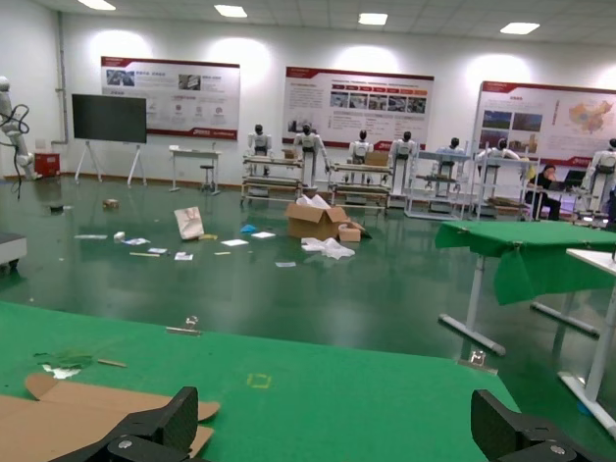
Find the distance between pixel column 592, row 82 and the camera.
5.94 m
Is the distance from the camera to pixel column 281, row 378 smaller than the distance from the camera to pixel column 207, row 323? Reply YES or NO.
YES
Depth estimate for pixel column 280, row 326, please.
2.55 m
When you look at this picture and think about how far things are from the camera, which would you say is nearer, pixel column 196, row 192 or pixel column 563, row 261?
Pixel column 563, row 261
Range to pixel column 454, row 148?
6.27 m
